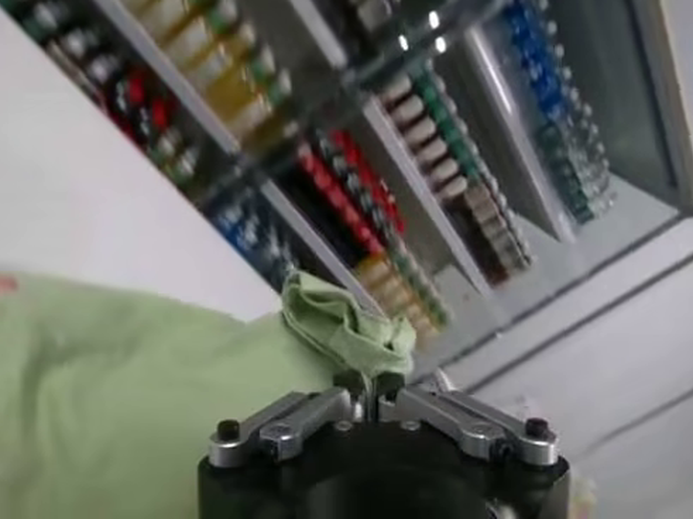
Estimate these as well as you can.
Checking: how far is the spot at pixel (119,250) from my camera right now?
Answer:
38 cm
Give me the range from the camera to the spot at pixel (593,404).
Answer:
309 cm
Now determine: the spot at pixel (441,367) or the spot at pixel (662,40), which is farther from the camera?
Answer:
The spot at pixel (441,367)
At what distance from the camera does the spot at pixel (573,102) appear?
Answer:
147 cm
